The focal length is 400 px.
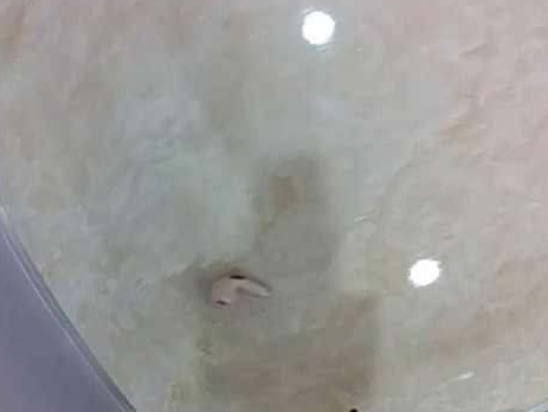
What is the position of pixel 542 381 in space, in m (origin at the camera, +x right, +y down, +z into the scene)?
(0.204, 0.127, 0.236)

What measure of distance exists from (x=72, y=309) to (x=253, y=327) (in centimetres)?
13.0

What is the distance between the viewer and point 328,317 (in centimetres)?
23.6

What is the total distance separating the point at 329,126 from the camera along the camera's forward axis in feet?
0.684

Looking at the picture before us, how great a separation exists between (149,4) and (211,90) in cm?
6.3

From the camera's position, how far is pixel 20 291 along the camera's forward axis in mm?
269

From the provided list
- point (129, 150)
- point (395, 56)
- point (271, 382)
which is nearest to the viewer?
point (395, 56)

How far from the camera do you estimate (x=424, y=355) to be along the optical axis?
0.238 metres

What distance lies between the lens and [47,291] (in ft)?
0.835

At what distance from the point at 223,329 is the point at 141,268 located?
0.064 m

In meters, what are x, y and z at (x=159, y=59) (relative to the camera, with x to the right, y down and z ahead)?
(-0.062, -0.081, 0.207)

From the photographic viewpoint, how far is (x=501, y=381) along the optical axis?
239 millimetres

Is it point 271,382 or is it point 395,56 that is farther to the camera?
point 271,382

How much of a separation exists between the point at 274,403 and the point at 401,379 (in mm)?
89

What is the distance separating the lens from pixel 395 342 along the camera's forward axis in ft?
0.778

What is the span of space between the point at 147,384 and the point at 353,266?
0.170 meters

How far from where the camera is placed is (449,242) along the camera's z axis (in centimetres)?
21.8

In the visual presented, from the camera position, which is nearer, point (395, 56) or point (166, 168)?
point (395, 56)

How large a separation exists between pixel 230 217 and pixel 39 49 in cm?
16.0

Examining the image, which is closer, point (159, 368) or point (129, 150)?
point (129, 150)

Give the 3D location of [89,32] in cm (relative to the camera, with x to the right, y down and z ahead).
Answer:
(-10.6, -10.3, 20.5)

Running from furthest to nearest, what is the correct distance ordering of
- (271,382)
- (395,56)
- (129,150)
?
1. (271,382)
2. (129,150)
3. (395,56)

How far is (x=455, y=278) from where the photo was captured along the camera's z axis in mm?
223
